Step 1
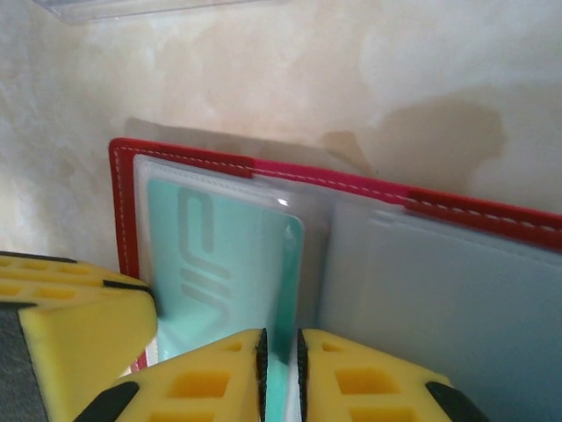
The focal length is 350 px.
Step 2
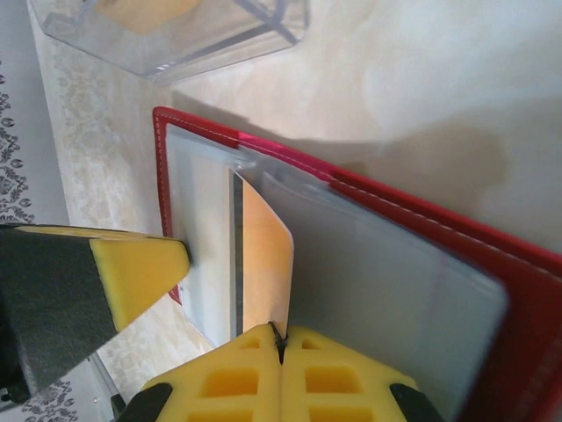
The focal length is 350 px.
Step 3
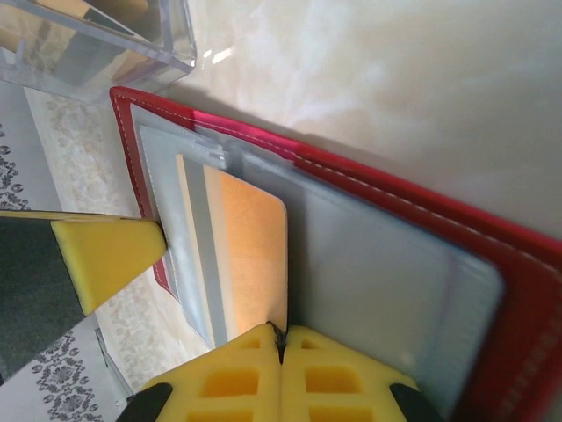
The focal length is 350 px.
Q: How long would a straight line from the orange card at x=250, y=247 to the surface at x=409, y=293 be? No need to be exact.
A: 4 cm
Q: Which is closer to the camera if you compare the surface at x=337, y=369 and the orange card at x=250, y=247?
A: The surface at x=337, y=369
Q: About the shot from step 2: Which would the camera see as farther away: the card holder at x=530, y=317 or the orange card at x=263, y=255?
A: The orange card
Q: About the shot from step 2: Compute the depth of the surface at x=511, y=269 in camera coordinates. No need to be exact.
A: 6 cm
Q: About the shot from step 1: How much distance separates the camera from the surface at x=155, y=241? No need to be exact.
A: 12 cm
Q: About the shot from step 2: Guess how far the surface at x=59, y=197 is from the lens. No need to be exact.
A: 55 cm
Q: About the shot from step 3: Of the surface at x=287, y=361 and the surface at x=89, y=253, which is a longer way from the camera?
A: The surface at x=89, y=253
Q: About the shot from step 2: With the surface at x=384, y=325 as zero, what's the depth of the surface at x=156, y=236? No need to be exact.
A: 8 cm
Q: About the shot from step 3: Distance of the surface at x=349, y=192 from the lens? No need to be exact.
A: 7 cm
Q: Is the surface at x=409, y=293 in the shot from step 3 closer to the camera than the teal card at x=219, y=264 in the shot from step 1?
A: Yes
